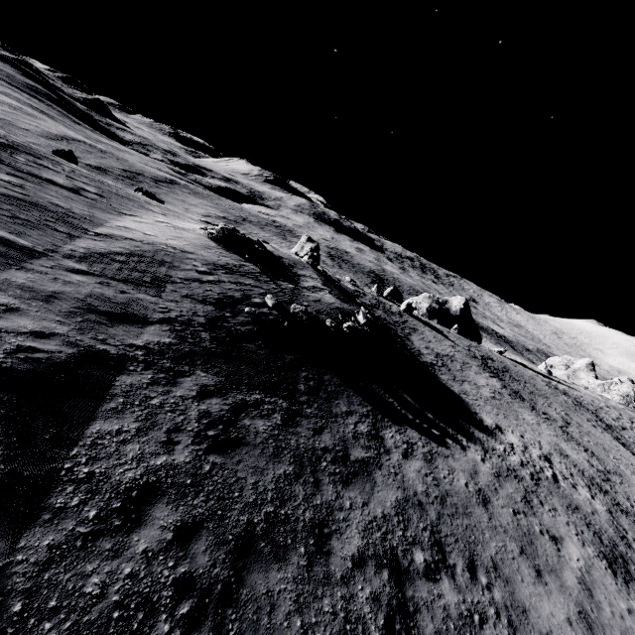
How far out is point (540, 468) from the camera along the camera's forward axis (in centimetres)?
1780

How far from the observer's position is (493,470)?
49.7ft

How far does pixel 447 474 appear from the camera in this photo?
510 inches

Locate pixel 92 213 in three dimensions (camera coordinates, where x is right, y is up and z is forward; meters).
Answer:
(-11.38, 5.25, 16.08)

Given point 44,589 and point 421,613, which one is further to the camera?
point 421,613

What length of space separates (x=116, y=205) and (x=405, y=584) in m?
22.6

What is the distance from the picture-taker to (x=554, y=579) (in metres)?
10.3

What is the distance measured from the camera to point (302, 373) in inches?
541

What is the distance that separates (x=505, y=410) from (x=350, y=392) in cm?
1666

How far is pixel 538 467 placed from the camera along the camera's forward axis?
17797 mm

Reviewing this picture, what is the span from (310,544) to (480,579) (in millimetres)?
5593

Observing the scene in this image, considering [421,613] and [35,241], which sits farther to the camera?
[35,241]

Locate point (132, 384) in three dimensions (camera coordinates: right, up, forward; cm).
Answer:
(-478, -173, 820)

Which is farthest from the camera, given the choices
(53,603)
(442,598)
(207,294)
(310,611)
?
(207,294)

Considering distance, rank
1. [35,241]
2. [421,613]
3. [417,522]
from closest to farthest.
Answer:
[421,613], [417,522], [35,241]

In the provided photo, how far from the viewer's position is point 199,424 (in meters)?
8.25

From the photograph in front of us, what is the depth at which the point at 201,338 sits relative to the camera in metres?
11.8

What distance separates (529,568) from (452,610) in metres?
4.62

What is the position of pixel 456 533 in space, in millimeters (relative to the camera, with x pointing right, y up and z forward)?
(4456, -6898, 10148)

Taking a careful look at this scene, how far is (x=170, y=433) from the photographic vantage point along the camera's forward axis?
7.47 meters

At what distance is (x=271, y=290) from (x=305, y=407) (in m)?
8.62

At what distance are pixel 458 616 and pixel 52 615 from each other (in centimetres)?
832

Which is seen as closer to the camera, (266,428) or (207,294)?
(266,428)
